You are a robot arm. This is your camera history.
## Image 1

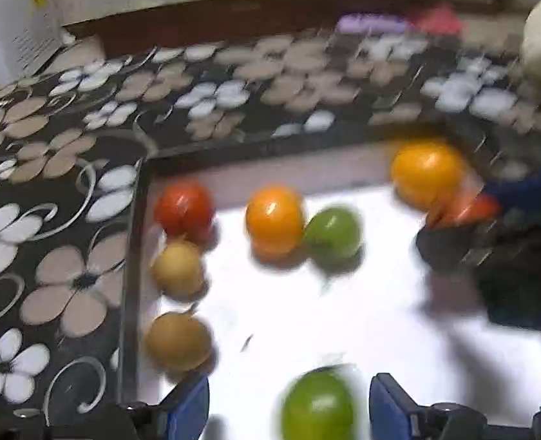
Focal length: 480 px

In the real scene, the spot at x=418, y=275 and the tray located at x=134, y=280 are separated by 13.1 centimetres, point to point.
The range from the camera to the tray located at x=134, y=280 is 19.3 centimetres.
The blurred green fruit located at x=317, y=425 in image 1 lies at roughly 13.7 centimetres from the camera.
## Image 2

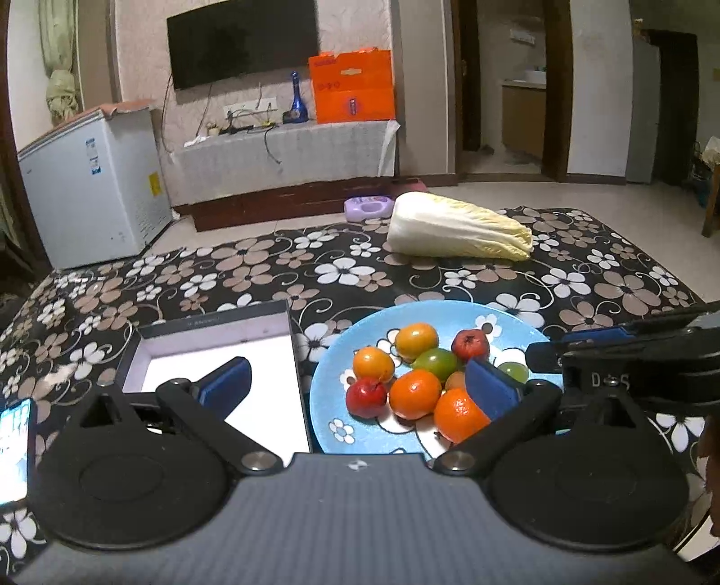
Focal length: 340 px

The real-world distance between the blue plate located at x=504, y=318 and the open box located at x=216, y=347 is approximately 29.2 centimetres.
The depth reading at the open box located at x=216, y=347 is 33.0 centimetres.
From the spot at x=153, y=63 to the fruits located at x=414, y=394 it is 243.8 centimetres.
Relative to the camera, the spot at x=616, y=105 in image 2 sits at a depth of 194.0 centimetres.
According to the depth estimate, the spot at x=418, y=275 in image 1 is 22.4 centimetres from the camera.
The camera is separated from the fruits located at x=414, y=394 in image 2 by 22.8 centimetres.
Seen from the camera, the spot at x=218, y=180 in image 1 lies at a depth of 26.1 centimetres.
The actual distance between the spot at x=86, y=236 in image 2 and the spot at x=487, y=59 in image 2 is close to 372.9 centimetres.
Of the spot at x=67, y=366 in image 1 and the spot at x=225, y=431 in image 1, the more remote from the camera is the spot at x=67, y=366 in image 1.
